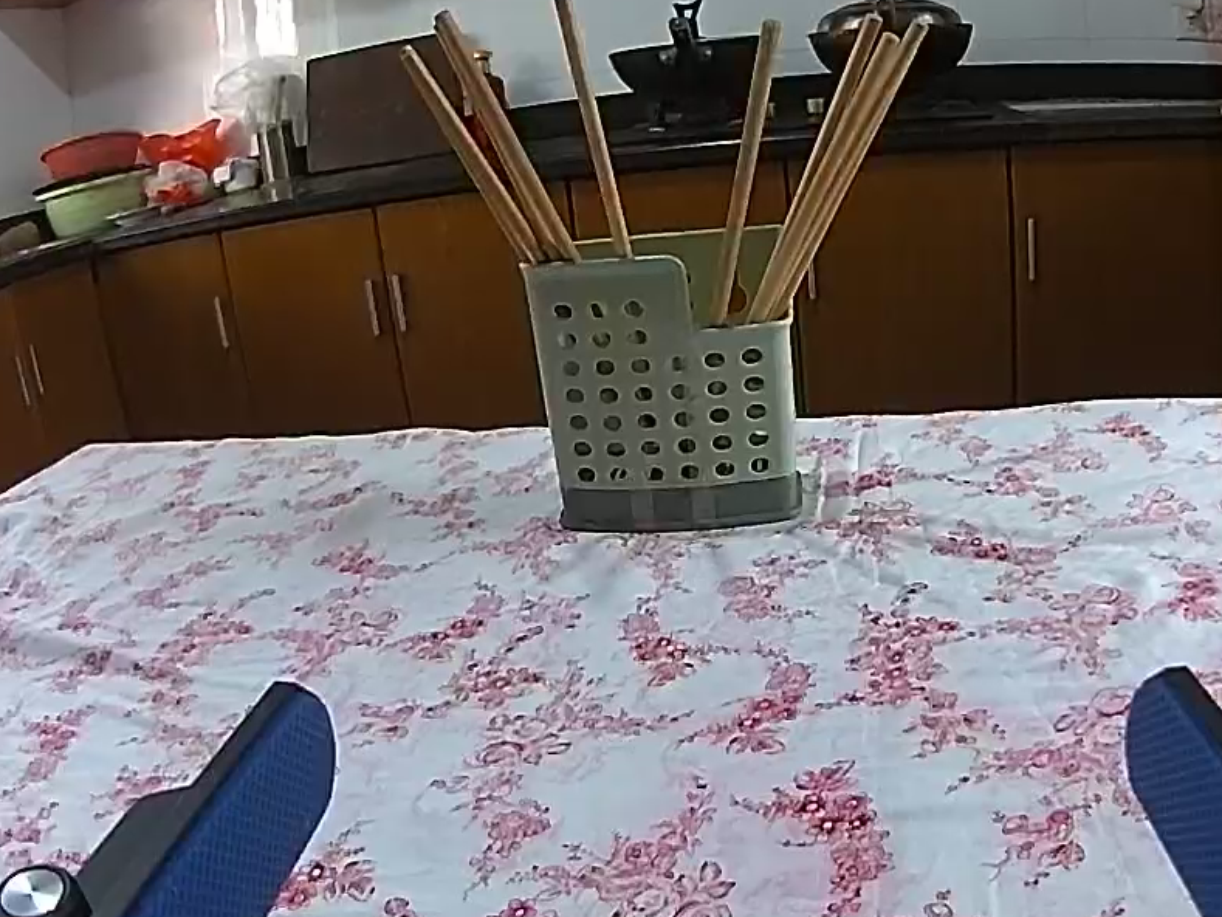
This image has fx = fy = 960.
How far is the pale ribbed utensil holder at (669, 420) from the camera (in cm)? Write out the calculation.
True size: about 12.7 cm
Edge pixels: (545, 406), (791, 365)
Apparent size = sqrt((791 - 545)^2 + (406 - 365)^2) = 249 px
Distance from the camera = focal length * true size / apparent size = 960 * 12.7 / 249 = 49.0 cm
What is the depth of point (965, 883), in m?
0.249
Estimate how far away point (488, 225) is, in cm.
166.7
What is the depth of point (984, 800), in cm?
28.2
